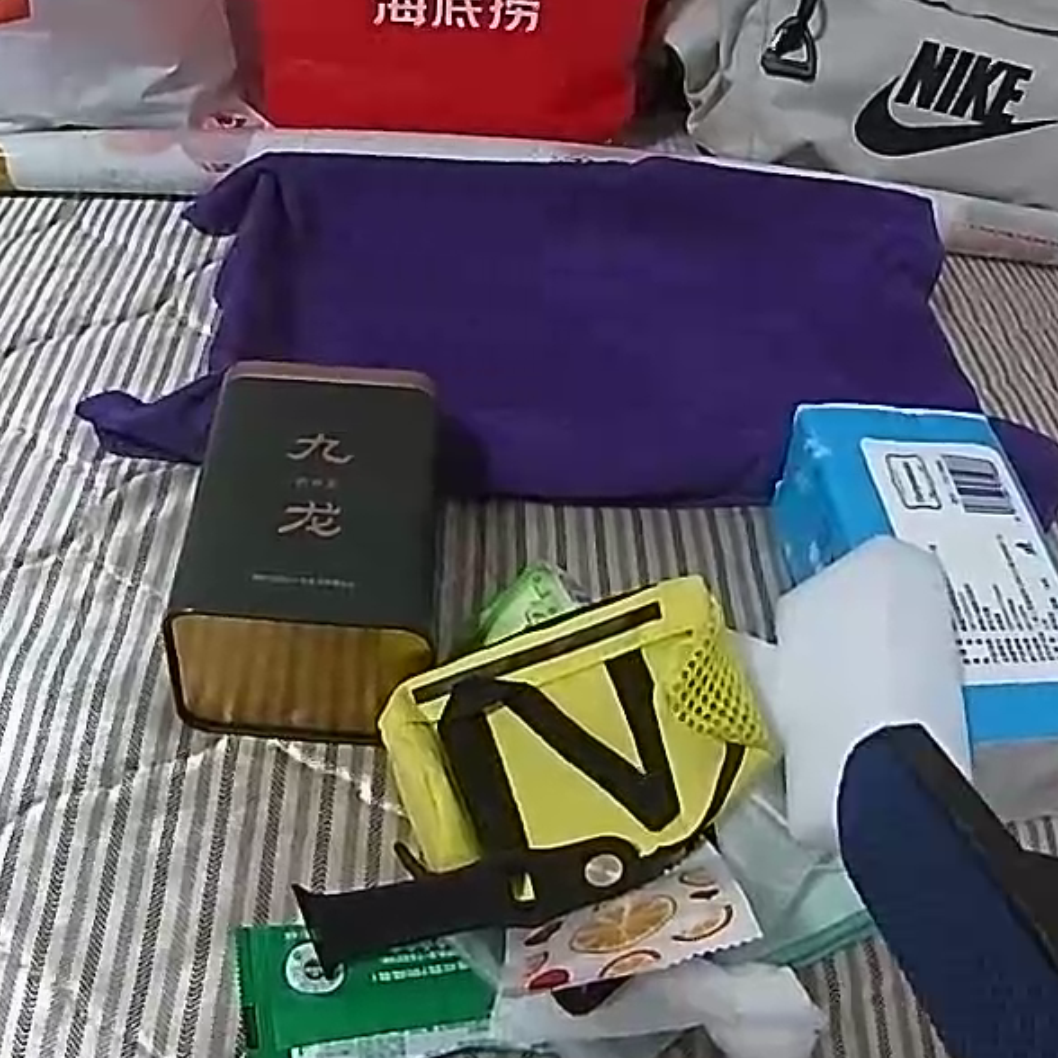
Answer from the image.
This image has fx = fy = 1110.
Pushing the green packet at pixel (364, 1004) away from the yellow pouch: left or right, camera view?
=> Left.
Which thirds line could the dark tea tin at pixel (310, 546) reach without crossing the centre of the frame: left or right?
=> Left.
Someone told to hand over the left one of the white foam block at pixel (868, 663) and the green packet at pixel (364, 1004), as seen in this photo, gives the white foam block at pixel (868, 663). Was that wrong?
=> Yes.
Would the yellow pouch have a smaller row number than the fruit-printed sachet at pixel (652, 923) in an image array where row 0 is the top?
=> Yes.
